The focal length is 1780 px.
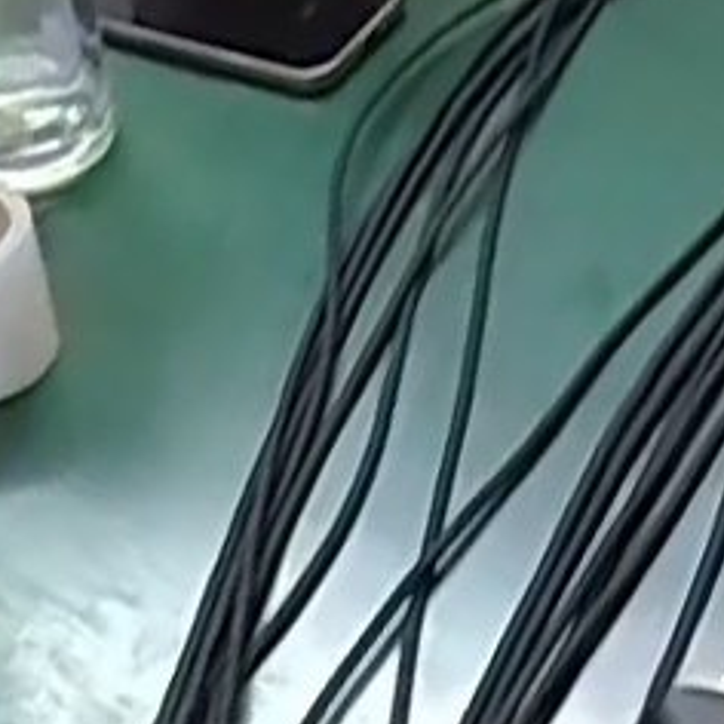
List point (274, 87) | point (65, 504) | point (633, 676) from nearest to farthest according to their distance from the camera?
point (65, 504) → point (633, 676) → point (274, 87)

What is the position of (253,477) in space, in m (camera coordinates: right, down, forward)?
(-0.032, 0.033, 0.516)

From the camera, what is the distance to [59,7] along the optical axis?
635 mm

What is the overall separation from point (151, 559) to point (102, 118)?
21.7cm

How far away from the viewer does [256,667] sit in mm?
476

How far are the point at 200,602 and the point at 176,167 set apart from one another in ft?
0.722

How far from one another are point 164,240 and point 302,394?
0.105 m

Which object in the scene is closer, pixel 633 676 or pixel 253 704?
pixel 253 704

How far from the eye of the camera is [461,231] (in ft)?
2.016

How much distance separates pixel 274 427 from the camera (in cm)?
52.8

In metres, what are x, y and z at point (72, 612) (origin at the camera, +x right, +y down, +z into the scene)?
(-0.081, 0.070, 0.495)

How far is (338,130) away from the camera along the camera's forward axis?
25.18 inches

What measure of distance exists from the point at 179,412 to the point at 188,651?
111mm

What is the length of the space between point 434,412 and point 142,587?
0.350 ft

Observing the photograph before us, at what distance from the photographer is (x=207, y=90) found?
2.230 ft

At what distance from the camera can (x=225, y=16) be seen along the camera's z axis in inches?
27.12

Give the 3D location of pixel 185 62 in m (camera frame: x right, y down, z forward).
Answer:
(-0.069, -0.117, 0.689)

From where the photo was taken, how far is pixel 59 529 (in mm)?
515

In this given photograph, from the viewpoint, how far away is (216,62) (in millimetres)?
682

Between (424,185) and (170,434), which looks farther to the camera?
(424,185)

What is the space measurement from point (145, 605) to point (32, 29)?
0.826 ft

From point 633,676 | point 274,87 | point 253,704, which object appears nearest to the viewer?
point 253,704
